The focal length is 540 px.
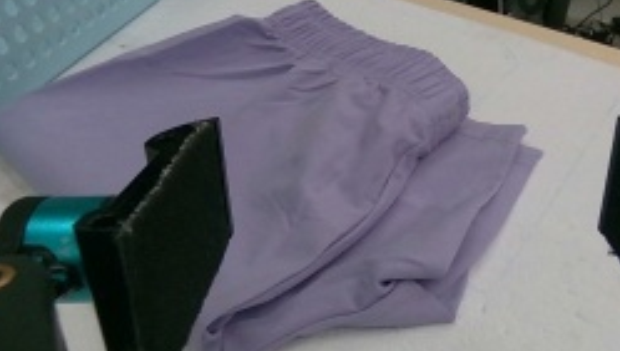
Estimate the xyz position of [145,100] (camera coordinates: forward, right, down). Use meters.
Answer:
(0.317, -0.091, -0.042)

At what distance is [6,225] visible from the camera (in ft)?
0.29

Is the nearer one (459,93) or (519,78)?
(459,93)

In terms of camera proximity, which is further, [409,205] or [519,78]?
[519,78]

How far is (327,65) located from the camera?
35.1cm

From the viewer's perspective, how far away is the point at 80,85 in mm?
311

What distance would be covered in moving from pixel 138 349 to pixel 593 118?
1.051 feet

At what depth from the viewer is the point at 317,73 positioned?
1.127ft

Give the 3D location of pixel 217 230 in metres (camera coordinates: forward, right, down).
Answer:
(0.108, -0.018, 0.011)

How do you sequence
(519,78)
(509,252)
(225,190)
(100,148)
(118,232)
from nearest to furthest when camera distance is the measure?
(118,232)
(225,190)
(509,252)
(100,148)
(519,78)

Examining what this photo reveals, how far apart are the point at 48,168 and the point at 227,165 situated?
8.1 centimetres

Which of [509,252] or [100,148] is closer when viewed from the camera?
[509,252]

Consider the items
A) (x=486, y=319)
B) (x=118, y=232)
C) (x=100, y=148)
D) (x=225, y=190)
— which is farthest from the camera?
(x=100, y=148)

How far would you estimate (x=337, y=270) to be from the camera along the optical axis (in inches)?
8.65

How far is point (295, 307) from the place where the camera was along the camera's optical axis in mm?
212

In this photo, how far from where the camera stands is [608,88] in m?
0.35

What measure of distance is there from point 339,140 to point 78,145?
5.08 inches

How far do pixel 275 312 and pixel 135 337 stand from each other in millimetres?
135

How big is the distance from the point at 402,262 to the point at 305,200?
0.05 m

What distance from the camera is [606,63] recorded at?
0.38 metres

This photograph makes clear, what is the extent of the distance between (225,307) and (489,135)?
0.18 m

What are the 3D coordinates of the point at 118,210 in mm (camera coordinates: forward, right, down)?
(79, -26, 5)

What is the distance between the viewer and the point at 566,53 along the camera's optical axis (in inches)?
15.41
